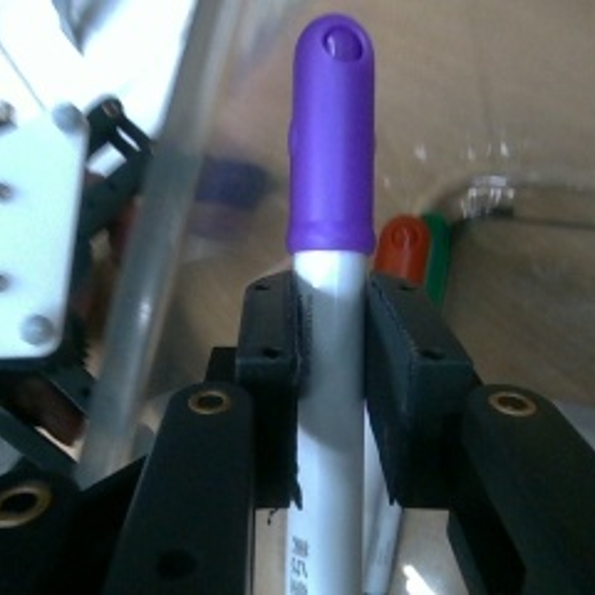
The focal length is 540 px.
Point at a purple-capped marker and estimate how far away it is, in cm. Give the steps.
Location: (333, 75)
Endpoints: (291, 133), (373, 133)
Apparent size = 373 - 291 = 82 px
Real size ≈ 1.5 cm
Distance from the camera = focal length · real size / apparent size = 540 · 1.5 / 82 = 9.9 cm
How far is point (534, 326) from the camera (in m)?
0.183
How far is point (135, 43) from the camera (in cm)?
26.8
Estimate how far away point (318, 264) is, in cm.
9.7
